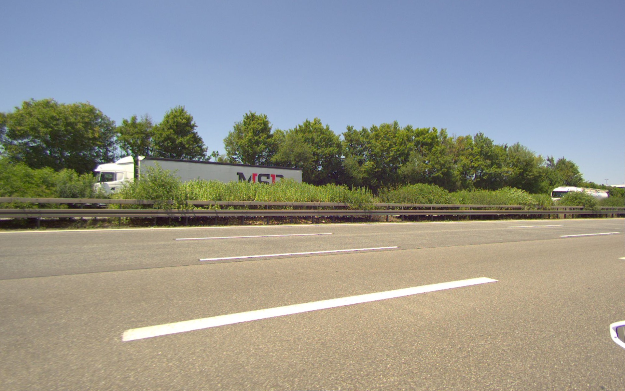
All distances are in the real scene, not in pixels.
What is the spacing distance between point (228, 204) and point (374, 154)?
37583mm

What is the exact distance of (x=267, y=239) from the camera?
409 inches

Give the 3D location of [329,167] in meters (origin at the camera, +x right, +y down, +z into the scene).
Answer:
(2.39, -4.70, 51.32)

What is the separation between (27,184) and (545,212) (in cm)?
3638

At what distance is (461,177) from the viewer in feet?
198

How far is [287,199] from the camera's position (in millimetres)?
17264

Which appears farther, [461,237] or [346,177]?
[346,177]

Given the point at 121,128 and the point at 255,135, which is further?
the point at 255,135

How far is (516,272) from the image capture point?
662 cm

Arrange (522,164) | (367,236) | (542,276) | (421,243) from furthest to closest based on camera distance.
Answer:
(522,164)
(367,236)
(421,243)
(542,276)

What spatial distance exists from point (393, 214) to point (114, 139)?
31056 millimetres

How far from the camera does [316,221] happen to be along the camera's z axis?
1708 cm

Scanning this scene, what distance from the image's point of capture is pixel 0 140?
101 feet

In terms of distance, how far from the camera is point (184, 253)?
7666mm

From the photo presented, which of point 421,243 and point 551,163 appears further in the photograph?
point 551,163

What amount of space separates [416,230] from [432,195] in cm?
949

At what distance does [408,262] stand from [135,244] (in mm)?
7222

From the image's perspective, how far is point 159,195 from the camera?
14363 mm

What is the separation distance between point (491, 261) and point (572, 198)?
32.5 metres

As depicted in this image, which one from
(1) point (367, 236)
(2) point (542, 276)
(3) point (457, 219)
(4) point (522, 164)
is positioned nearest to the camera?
(2) point (542, 276)

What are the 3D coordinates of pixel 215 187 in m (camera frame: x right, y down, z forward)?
(-4.85, -0.48, 15.63)

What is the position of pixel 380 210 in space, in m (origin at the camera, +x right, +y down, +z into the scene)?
(4.09, 0.74, 19.97)

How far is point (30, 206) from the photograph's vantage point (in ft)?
39.8
